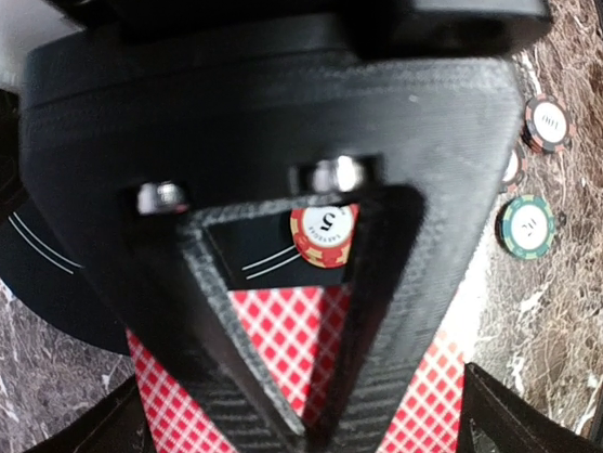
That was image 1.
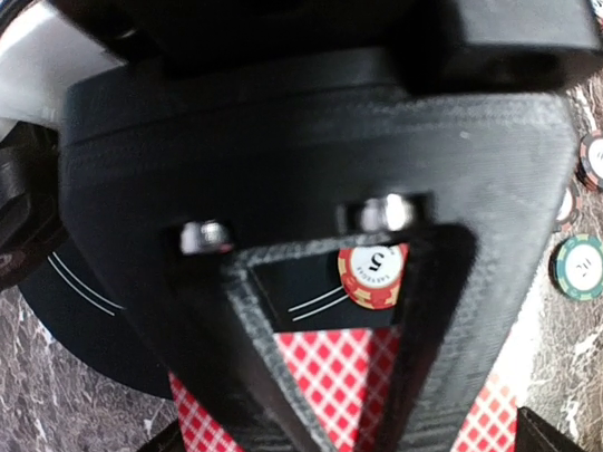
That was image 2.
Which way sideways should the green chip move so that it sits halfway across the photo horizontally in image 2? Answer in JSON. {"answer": "left"}
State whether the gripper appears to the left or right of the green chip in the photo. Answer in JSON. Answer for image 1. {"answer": "left"}
